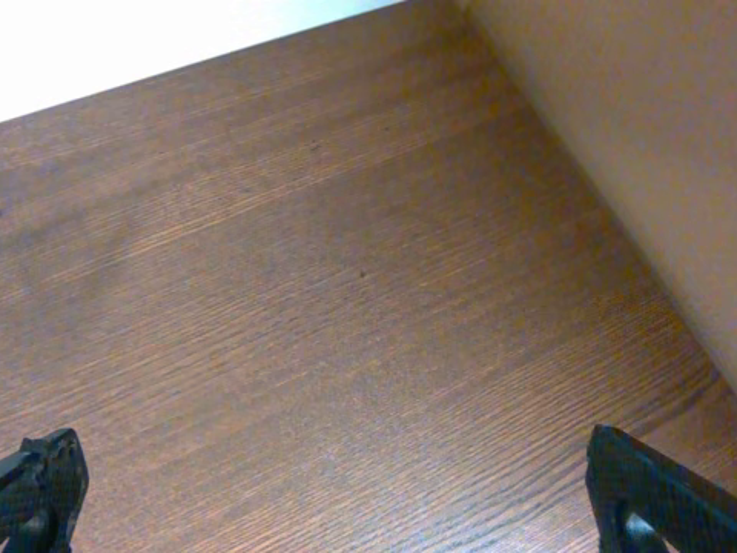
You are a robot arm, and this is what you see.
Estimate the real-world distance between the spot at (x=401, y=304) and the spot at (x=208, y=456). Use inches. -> 6.5 in.
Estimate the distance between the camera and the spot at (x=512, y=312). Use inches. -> 14.7 in.
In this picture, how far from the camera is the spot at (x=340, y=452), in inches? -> 12.5 in.
